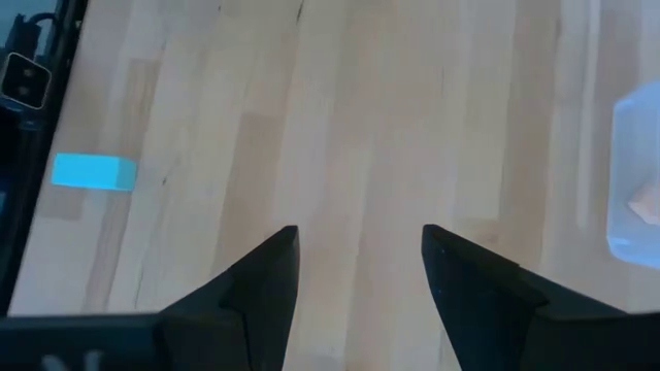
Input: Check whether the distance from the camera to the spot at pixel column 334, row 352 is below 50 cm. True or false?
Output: True.
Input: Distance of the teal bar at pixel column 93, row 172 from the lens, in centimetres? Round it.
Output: Looks like 31 cm.
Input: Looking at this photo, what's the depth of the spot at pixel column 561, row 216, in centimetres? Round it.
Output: About 35 cm from the camera.
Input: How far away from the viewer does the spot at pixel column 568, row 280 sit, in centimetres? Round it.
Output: Estimated at 34 cm.
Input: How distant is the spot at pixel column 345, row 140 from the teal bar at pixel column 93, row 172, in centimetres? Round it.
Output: 25 cm
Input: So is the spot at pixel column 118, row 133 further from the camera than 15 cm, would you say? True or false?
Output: True.
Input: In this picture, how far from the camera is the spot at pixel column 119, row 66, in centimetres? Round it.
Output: Its depth is about 36 cm.
